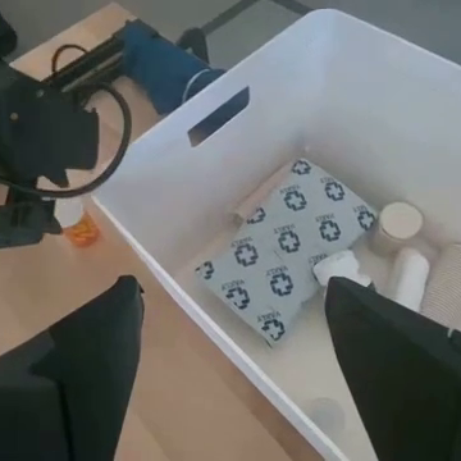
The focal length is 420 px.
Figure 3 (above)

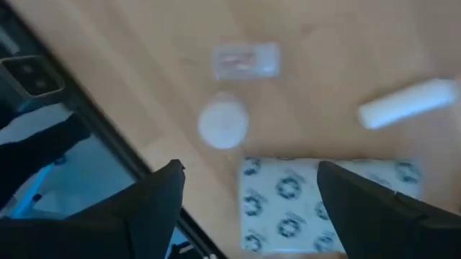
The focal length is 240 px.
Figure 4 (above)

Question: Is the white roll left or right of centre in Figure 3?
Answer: Right.

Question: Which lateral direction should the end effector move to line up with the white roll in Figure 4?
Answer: Right.

